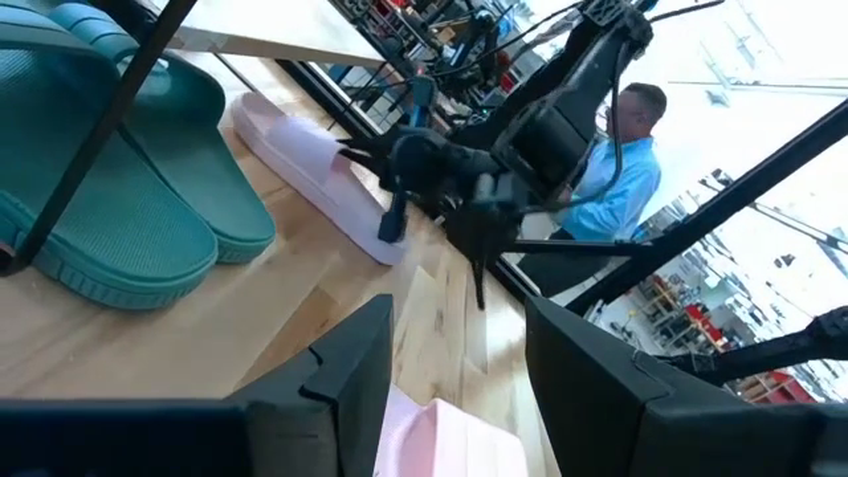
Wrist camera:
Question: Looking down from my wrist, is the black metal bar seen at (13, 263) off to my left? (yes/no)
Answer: Yes

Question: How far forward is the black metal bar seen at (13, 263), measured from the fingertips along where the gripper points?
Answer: ~3.0 inches

